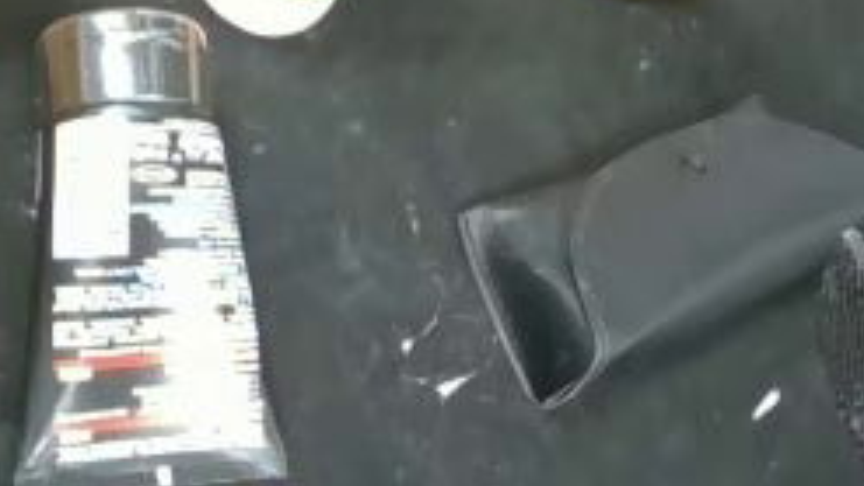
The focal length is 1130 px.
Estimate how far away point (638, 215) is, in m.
0.376
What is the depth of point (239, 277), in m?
0.313
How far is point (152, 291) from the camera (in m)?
0.301
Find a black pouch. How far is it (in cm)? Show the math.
Location: (624, 253)
Opposite edges: (643, 144), (729, 316)
Size in pixels = √((729 - 643)² + (316 - 144)²) = 192 px
Physical size ≈ 6.5 cm
Distance from the camera = focal length × physical size / size in pixels = 1130 × 6.5 / 192 = 38.3 cm
